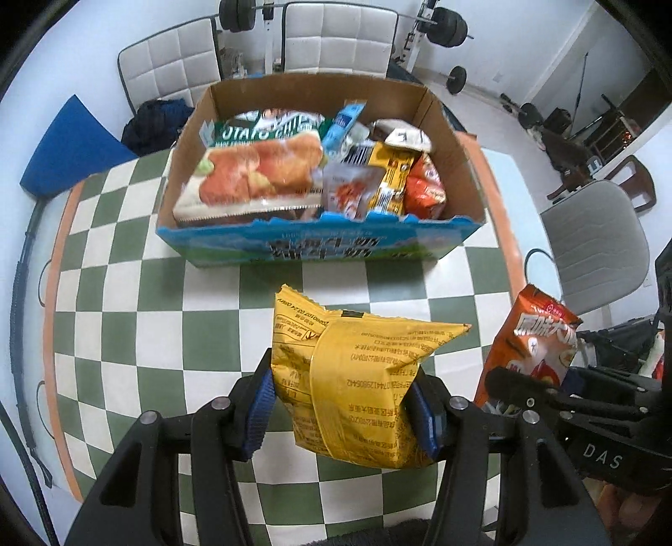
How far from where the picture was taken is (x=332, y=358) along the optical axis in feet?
0.28

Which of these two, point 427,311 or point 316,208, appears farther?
point 427,311

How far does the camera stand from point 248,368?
0.27 metres

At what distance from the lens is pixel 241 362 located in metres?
0.27

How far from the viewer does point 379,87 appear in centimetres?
29.0

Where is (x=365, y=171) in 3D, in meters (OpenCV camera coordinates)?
(0.027, -0.109, 0.231)

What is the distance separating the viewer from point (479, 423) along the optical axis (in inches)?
2.45

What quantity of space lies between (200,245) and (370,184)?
180 millimetres

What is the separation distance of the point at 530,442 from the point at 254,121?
0.36 m

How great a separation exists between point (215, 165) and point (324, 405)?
0.25 meters

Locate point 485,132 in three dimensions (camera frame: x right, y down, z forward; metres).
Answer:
(1.140, -1.171, 1.491)

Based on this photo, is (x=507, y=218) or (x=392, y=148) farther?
(x=507, y=218)

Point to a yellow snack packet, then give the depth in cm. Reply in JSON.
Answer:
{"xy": [357, 378], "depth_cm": 8.2}

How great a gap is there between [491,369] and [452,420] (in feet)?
0.29

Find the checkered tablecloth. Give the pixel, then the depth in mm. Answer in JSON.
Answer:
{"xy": [126, 294], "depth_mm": 270}

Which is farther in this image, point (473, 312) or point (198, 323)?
point (473, 312)

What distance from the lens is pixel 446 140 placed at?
0.922 ft

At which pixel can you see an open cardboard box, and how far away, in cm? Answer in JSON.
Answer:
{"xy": [462, 168], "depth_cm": 26.1}

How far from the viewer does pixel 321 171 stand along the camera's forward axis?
0.761ft

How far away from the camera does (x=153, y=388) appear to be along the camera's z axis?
245 millimetres
